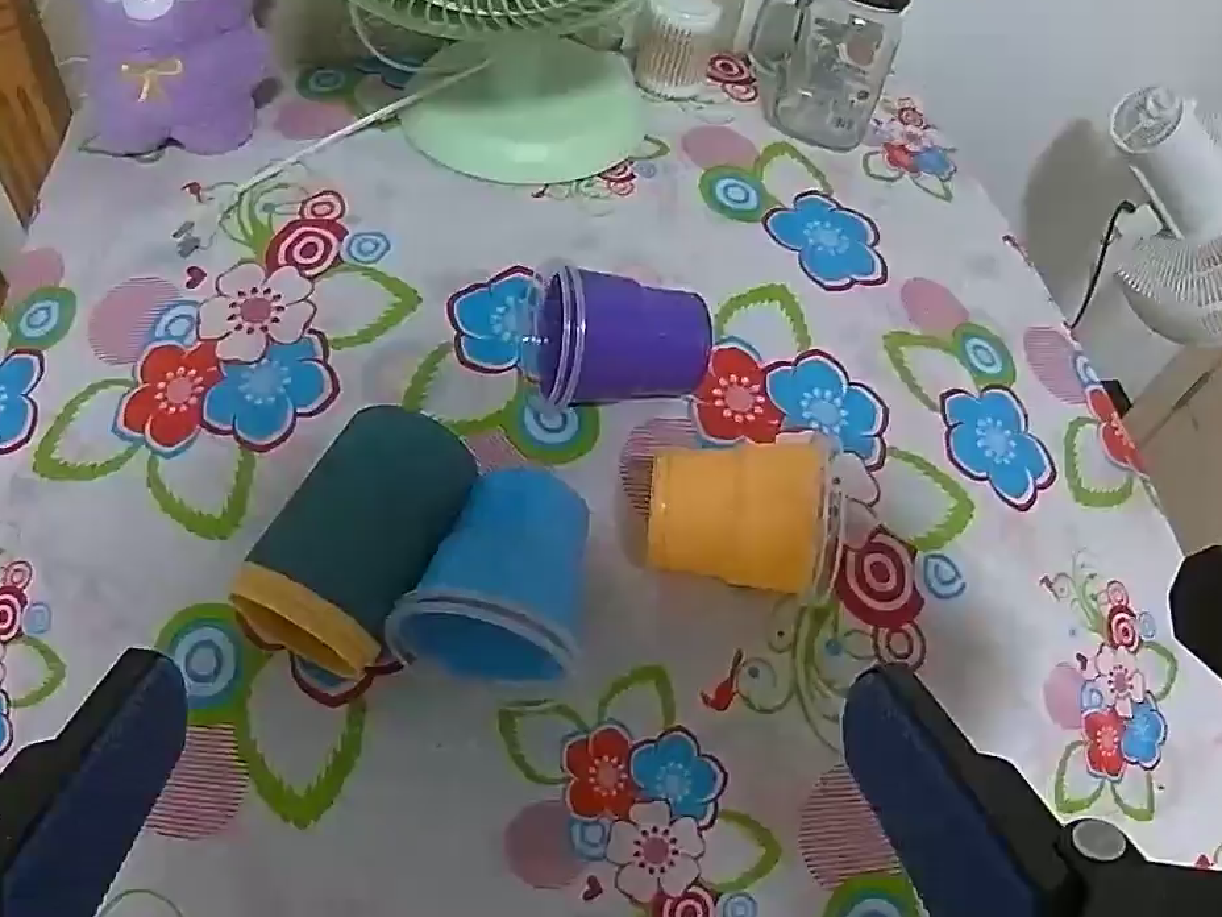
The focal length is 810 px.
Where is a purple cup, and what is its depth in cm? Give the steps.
Location: (626, 336)
Endpoints: (608, 404), (631, 278)
Apparent size = √((631 − 608)² + (404 − 278)²) = 128 px
True size ≈ 6.1 cm
Depth = focal length × true size / apparent size = 810 × 6.1 / 128 = 38.6 cm
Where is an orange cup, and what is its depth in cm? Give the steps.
Location: (732, 515)
Endpoints: (649, 512), (825, 516)
Apparent size = √((825 − 649)² + (516 − 512)²) = 176 px
True size ≈ 7.4 cm
Depth = focal length × true size / apparent size = 810 × 7.4 / 176 = 34.1 cm
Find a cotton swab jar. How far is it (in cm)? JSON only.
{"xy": [680, 40], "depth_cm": 53.7}
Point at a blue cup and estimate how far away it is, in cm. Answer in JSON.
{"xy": [494, 579], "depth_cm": 29.0}
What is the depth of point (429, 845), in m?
0.296
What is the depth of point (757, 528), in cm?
31.9
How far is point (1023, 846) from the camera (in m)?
0.064
